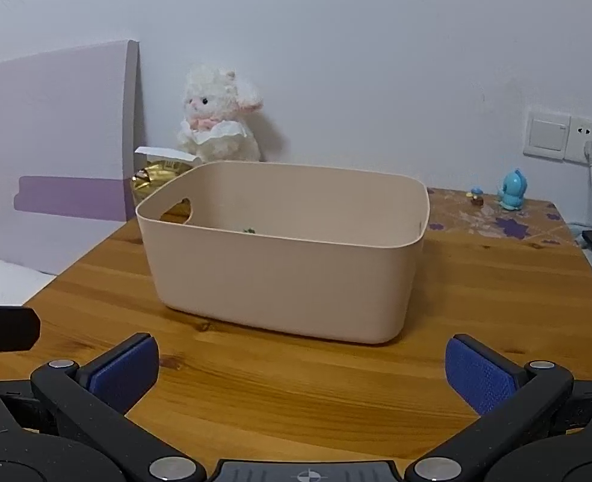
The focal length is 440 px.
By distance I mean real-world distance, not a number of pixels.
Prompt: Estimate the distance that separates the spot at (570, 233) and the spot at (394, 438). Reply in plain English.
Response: The direct distance between the spot at (570, 233) and the spot at (394, 438) works out to 538 mm.

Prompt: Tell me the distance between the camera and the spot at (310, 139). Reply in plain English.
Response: The depth at the spot at (310, 139) is 881 mm.

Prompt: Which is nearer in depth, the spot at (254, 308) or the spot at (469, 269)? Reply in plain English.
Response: Looking at the spot at (254, 308) and the spot at (469, 269), what sits nearer the lens is the spot at (254, 308).

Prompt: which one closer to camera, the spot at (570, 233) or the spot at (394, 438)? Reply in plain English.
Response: Out of the spot at (570, 233) and the spot at (394, 438), closest to the camera is the spot at (394, 438).

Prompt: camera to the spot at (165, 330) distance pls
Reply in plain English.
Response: From the lens, the spot at (165, 330) is about 471 mm away.

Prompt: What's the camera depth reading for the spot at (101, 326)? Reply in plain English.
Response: Relative to the camera, the spot at (101, 326) sits at a depth of 473 mm.

